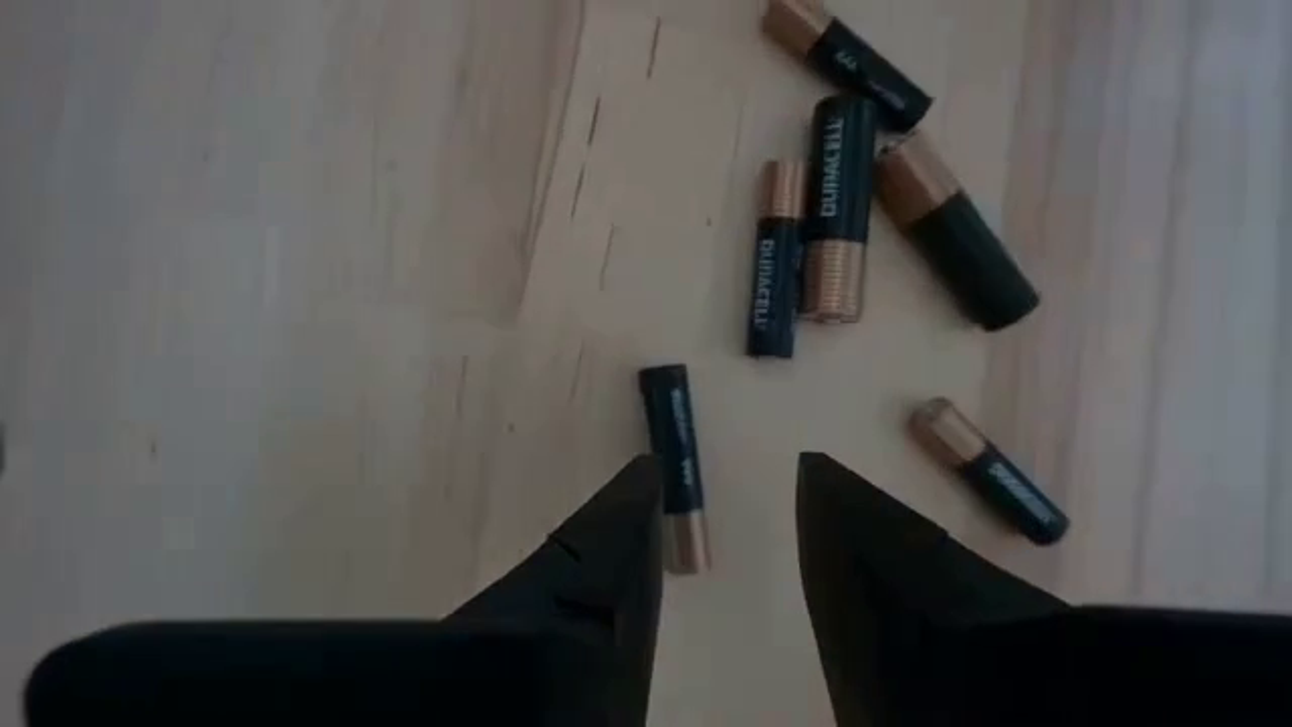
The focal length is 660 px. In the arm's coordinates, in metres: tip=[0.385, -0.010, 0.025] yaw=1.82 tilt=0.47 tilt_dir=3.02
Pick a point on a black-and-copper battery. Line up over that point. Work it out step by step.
Black-and-copper battery: at (943, 431)
Going straight down, the gripper lands at: (682, 466)
Error right in the picture ≈ 0.060 m
Error up in the picture ≈ 0.006 m
Picture right, in the arm's axes = (cos(yaw), sin(yaw)) = (cos(1.82), sin(1.82)) = (-0.247, 0.969)
Picture up, in the arm's axes = (-sin(yaw), cos(yaw)) = (-0.969, -0.247)
Move = error right · picture right + error up · picture up = 0.060 · (-0.247, 0.969) + 0.006 · (-0.969, -0.247) = (-0.021, 0.057) m
Target = tip + move = (0.385, -0.010) + (-0.021, 0.057) = (0.364, 0.047) m
Distance to move = √((-0.021)² + 0.057²) = 0.061 m
Lined up before the move (within 0.02 m)? 0.061 ≥ 0.02, so no
